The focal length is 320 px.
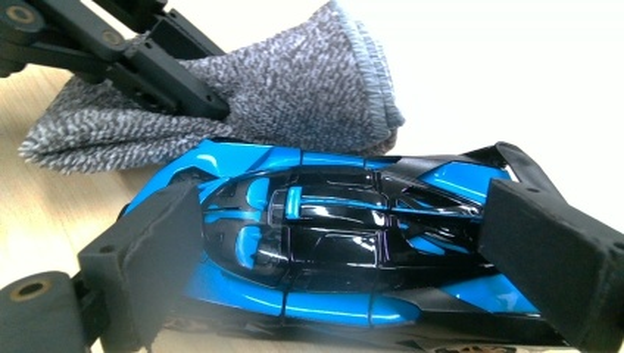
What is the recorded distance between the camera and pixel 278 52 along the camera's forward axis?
0.381ft

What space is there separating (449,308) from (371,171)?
4.7cm

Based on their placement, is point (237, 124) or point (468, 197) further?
point (237, 124)

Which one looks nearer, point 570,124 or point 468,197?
point 468,197

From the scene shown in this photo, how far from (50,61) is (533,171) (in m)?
0.154

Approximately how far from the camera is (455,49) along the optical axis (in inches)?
8.53

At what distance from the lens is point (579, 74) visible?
0.205 meters

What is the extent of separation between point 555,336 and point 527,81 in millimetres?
173

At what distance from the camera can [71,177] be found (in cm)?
14.1

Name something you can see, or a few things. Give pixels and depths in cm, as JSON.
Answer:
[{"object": "blue toy car", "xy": [331, 243], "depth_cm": 9.4}]

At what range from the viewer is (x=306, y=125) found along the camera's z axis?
0.122 m

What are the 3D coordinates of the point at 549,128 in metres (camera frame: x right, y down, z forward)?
(0.130, -0.026, 0.173)

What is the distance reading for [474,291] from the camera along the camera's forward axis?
88 millimetres

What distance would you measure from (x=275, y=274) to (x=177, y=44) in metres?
0.103

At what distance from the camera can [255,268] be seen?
0.093 metres

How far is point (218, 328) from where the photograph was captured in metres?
0.096

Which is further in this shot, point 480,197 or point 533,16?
point 533,16

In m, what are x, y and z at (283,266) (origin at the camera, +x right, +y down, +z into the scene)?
(-0.008, 0.026, 0.092)
